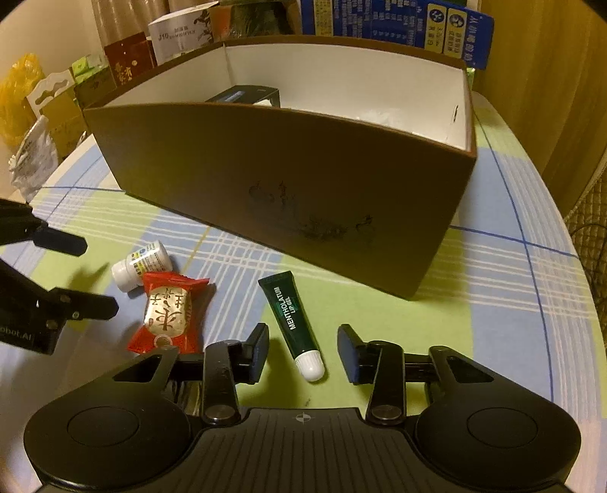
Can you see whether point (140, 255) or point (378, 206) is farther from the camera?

Point (140, 255) is further away.

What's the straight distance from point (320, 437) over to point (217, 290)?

Approximately 16.9 cm.

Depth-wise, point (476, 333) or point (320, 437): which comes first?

Point (320, 437) is nearer.

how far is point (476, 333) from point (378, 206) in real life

The distance is about 12.0 cm.

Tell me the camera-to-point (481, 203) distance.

About 24.7 cm from the camera.

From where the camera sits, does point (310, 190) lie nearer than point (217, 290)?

Yes

